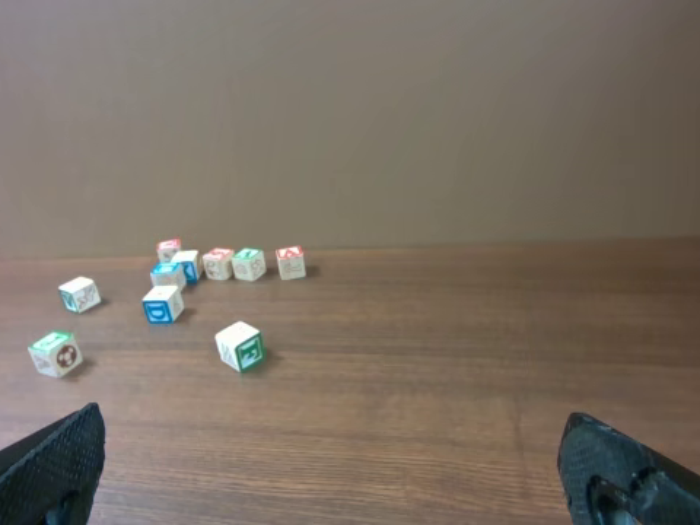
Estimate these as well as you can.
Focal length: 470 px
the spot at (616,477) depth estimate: 78 millimeters
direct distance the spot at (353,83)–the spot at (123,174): 334 millimeters
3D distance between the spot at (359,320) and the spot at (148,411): 211 millimeters
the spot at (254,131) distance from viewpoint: 585 millimeters
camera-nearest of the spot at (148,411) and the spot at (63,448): the spot at (63,448)
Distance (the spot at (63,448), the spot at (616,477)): 93 millimeters
